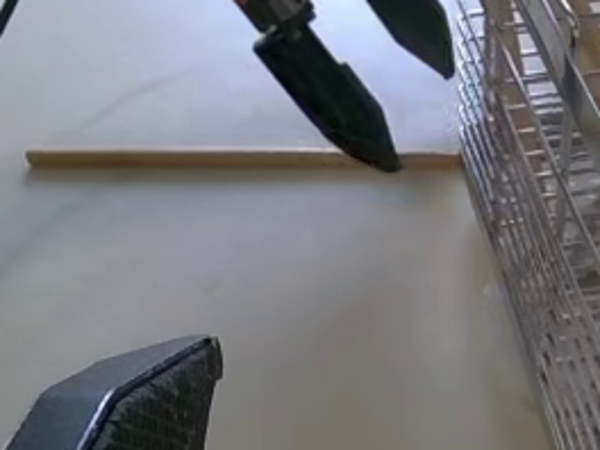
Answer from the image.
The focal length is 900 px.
Prompt: Compared with the point at (292, 394), is the point at (144, 287) farther from the camera?
Response: Yes.

Prompt: What's the camera depth reading for the point at (198, 205)?
Response: Around 40.5 cm.

Prompt: What's the distance to the point at (314, 292) from the camera position?
Response: Around 35.4 cm.

Prompt: Depth to the point at (48, 317), please.
Response: Around 36.5 cm.

Prompt: If I drew a straight line from the point at (310, 285) to the point at (314, 292), how long would it be?
Response: Around 0.5 cm.

Prompt: Under 20 cm from the camera, the point at (310, 285)?
Response: No.

Prompt: Find the depth of the point at (373, 346).
Response: Around 32.8 cm.

